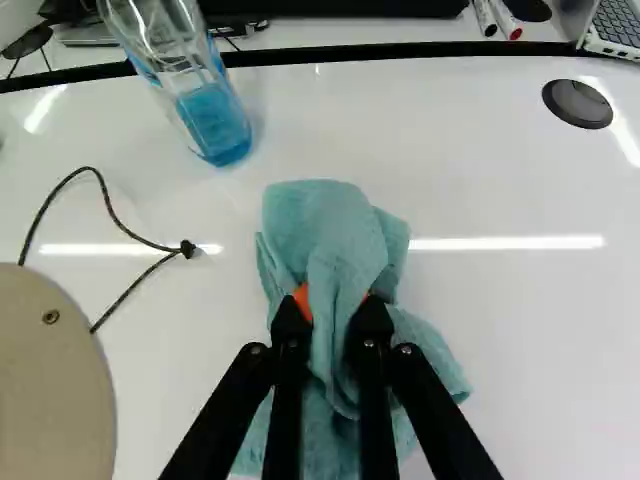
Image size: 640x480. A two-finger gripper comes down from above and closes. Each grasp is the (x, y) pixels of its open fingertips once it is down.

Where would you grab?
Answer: [[113, 230], [142, 204]]

